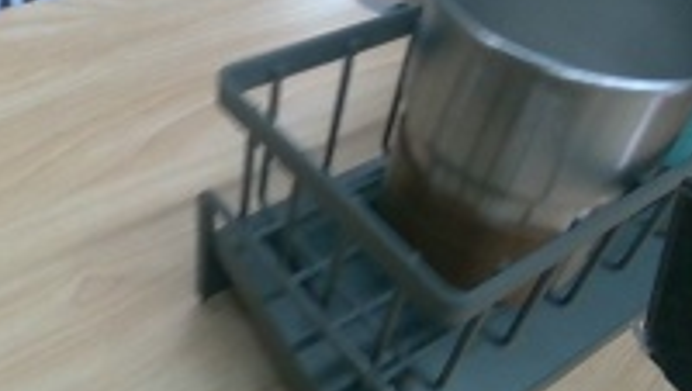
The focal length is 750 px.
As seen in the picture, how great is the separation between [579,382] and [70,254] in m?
0.188

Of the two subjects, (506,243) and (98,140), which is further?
(98,140)

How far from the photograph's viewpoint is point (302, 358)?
0.229m

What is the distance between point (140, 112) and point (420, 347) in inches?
6.69

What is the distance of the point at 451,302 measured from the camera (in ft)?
0.524

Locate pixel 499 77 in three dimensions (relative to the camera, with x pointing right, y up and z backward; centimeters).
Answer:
(3.4, 2.7, -18.1)

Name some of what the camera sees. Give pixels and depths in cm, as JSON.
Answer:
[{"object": "rack", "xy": [320, 268], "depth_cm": 22.9}]

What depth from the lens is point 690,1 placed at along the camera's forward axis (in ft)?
0.714

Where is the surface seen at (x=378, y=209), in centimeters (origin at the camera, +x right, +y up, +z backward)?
(1.0, -0.4, -25.2)

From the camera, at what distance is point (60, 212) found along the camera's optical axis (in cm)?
28.6

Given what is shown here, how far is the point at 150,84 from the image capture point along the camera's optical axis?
0.352m

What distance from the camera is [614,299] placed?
286 millimetres

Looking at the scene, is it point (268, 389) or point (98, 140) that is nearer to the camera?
point (268, 389)

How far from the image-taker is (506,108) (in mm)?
185

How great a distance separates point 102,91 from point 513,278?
236 mm

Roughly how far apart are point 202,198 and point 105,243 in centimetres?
7.3

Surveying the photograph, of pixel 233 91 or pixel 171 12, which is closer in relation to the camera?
pixel 233 91

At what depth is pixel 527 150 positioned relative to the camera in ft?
0.626
